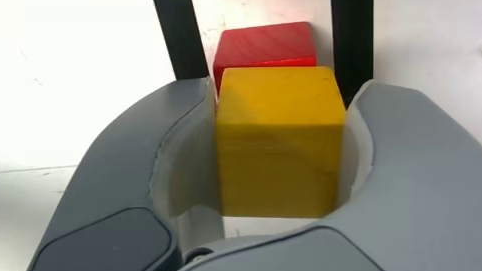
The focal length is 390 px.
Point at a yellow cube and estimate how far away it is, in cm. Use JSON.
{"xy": [280, 115], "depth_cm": 11.5}
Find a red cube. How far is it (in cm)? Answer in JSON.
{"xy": [273, 45], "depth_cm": 16.2}
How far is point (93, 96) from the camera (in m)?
0.216
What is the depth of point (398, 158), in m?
0.075
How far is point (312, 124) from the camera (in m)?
0.110
